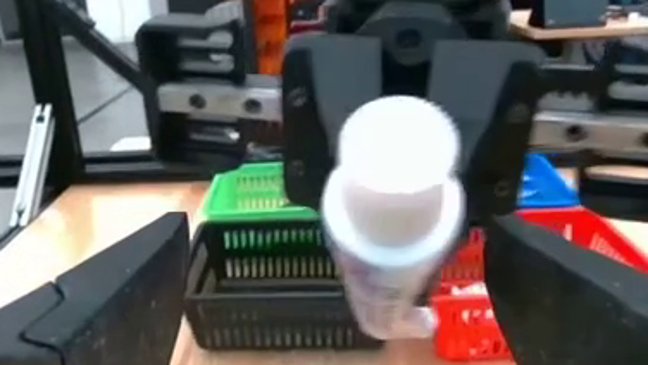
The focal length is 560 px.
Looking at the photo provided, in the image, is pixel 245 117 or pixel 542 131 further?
pixel 245 117

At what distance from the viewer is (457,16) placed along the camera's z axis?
7.01 inches

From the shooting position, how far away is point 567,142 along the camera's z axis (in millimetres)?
175

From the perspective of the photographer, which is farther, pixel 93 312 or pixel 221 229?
pixel 221 229

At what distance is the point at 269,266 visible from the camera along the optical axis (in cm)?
46.3

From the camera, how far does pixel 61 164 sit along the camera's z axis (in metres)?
0.66

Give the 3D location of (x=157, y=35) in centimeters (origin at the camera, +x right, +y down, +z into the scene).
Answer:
(-5.7, -5.0, 18.3)

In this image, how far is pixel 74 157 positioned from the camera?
0.67 m

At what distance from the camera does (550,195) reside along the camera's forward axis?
47.7 cm

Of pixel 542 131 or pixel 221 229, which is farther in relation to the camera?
pixel 221 229

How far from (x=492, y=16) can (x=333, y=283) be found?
301 millimetres

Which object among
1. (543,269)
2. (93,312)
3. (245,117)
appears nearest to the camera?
(93,312)

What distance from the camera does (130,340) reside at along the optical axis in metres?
0.08

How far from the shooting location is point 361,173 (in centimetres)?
7.9

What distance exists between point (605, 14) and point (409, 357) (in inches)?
81.83

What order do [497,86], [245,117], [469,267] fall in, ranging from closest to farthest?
[497,86]
[245,117]
[469,267]

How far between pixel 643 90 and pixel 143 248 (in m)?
0.16

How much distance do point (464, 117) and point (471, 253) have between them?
0.32m

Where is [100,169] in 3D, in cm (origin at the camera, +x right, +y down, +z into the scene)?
(-28.3, -1.6, 68.6)

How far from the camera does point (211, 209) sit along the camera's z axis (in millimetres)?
478

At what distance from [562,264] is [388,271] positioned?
0.03 metres

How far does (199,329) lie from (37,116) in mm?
410

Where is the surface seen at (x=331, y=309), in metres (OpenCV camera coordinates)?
(0.004, 0.080, 0.363)
